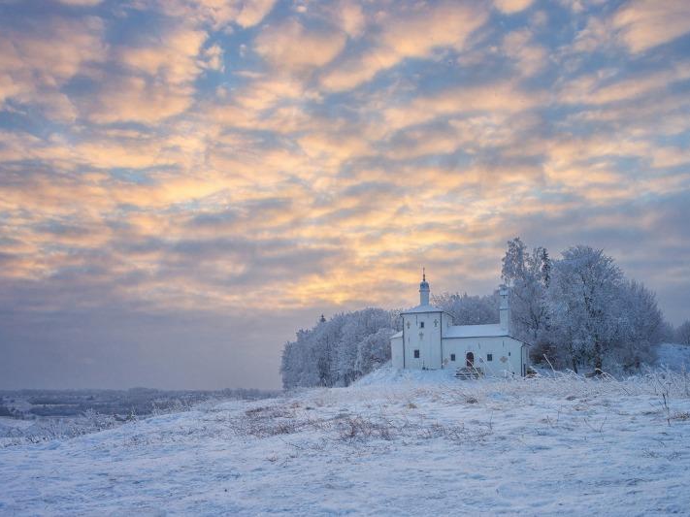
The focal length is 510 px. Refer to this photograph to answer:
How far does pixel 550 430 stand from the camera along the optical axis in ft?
27.3

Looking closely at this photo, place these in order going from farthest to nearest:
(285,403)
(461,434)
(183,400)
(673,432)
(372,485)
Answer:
(183,400) → (285,403) → (461,434) → (673,432) → (372,485)

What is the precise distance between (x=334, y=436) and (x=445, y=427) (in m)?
2.07

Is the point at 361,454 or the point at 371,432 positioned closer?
the point at 361,454

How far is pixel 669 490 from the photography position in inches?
200

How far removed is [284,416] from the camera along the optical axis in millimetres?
13786

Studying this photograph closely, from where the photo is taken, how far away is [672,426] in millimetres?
7637

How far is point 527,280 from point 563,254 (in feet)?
26.6

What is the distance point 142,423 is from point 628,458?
42.3 ft

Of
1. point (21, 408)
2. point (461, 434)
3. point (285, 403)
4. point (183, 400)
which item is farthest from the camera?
point (21, 408)

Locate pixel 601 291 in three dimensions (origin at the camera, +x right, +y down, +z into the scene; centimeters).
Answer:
(2573, 334, 5112)

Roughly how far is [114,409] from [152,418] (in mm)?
21096

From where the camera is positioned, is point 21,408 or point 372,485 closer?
point 372,485

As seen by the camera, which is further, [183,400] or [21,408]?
[21,408]

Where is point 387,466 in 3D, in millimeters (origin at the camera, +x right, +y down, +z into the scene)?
(594, 2895, 7052)

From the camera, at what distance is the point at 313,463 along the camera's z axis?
24.8 feet

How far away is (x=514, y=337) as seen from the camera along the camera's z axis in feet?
188

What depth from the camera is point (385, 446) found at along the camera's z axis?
27.2 feet

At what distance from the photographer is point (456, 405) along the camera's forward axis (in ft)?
40.3

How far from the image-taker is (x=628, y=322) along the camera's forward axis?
4995cm

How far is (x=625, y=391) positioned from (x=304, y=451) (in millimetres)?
7236

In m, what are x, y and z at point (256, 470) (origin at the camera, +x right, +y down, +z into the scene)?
(-1.30, 3.13, 7.43)

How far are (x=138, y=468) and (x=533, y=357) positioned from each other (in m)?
58.6
